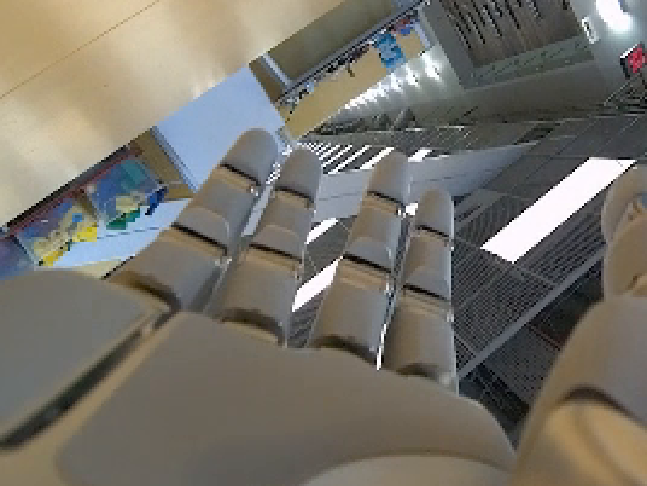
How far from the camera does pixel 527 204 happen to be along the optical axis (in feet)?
11.909

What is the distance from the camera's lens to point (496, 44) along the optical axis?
5.597 metres

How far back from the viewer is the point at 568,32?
4711 mm

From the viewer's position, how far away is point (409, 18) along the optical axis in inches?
144.59

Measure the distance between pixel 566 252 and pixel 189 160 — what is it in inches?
105.39

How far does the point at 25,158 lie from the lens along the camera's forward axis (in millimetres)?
847

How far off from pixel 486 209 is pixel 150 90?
3.394 metres

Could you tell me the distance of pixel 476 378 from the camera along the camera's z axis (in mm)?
3058

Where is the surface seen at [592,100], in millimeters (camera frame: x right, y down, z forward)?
(2550, -1248, 4630)

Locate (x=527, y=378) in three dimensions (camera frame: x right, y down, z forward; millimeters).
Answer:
(1110, 678, 2749)

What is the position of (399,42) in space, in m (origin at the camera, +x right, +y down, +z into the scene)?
(0.562, -1.324, 3.743)

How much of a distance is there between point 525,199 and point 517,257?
2.160 feet

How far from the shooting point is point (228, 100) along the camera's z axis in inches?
144.93

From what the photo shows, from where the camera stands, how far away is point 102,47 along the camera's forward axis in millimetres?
588

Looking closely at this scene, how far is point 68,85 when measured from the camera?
0.648 metres
